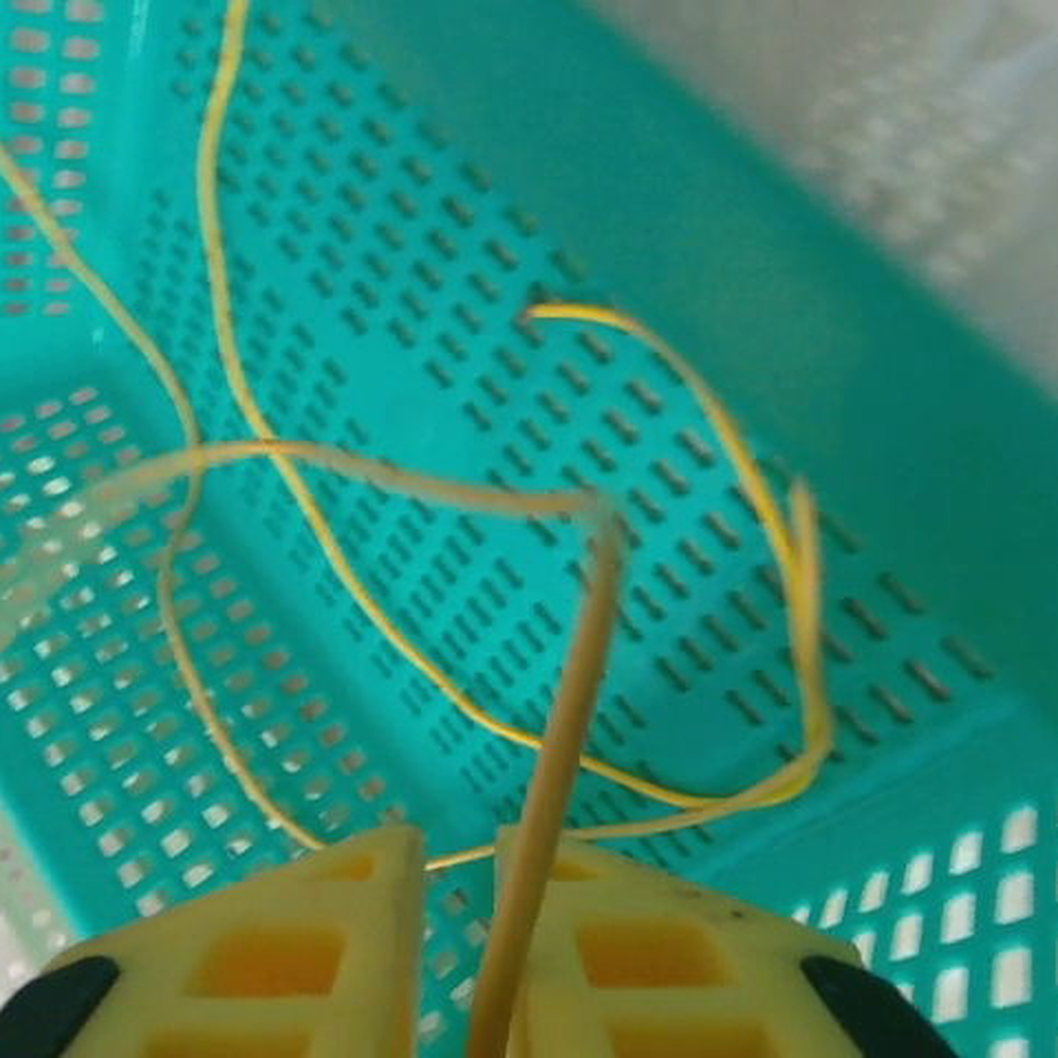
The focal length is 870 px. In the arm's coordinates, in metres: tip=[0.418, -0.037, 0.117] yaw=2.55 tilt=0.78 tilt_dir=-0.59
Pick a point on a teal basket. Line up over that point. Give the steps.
Teal basket: at (986, 664)
Going straight down, the gripper lands at: (843, 559)
Offset right in the picture ≈ 0.026 m
Offset up in the picture ≈ -0.012 m
Picture right, in the arm's axes = (cos(yaw), sin(yaw)) = (cos(2.55), sin(2.55)) = (-0.830, 0.558)
Picture up, in the arm's axes = (-sin(yaw), cos(yaw)) = (-0.558, -0.830)
Move = offset right × picture right + offset up × picture up = 0.026 × (-0.830, 0.558) + (-0.012) × (-0.558, -0.830) = (-0.015, 0.024) m
Goal = tip + move = (0.418, -0.037) + (-0.015, 0.024) = (0.403, -0.013) m
Distance to move = √((-0.015)² + 0.024²) = 0.028 m
Lined up already (within 0.02 m)? 0.028 ≥ 0.02, so no
